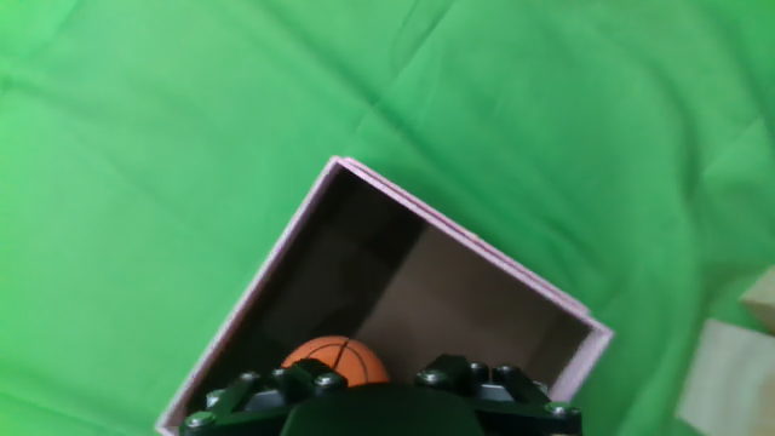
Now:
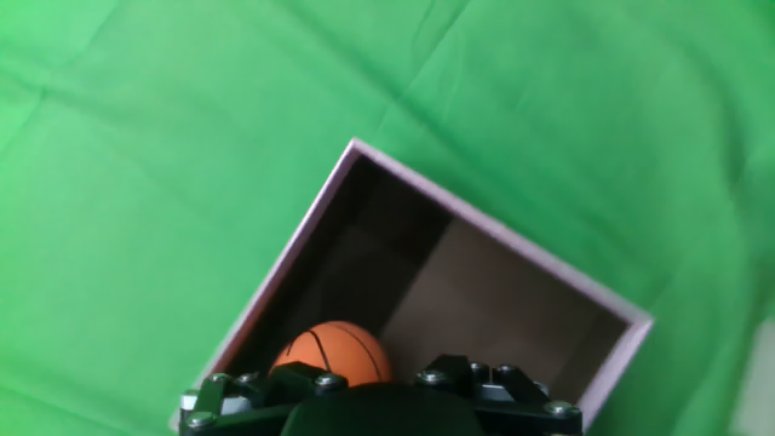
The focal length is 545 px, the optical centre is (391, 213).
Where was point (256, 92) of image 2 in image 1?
[232, 92]
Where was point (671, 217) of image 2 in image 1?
[629, 225]
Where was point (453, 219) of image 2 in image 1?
[428, 227]
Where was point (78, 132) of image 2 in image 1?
[45, 128]
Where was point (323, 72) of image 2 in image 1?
[301, 74]
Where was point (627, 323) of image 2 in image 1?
[591, 329]
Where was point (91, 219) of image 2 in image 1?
[62, 218]
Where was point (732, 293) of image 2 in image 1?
[680, 297]
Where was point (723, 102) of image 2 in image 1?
[682, 117]
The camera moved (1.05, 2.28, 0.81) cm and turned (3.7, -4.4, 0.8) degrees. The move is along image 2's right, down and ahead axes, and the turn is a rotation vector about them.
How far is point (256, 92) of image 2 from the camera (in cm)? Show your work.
Match in image 1: (232, 92)
Lens distortion: small
With the camera's turn undone = (232, 92) rotated by (-3.7, 4.4, -0.8) degrees = (277, 132)
Shift in y = 132 − 92 = 40 px
Pixels from centre = 132 − 213 = -81 px
Depth = (focal length × move down − pixels from centre × move ahead) / shift = (545 × 2.28 − (-81) × 0.81) / 40 = (1242.6 − (-65.61)) / 40 = 1308.21 / 40 = 32.7 cm
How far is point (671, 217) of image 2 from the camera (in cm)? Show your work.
Match in image 1: (629, 225)
Lens distortion: small
With the camera's turn undone = (629, 225) rotated by (-3.7, 4.4, -0.8) degrees = (682, 258)
Shift in y = 258 − 217 = 41 px
Pixels from centre = 258 − 213 = 45 px
Depth = (focal length × move down − pixels from centre × move ahead) / shift = (545 × 2.28 − 45 × 0.81) / 41 = (1242.6 − 36.45) / 41 = 1206.15 / 41 = 29.4 cm
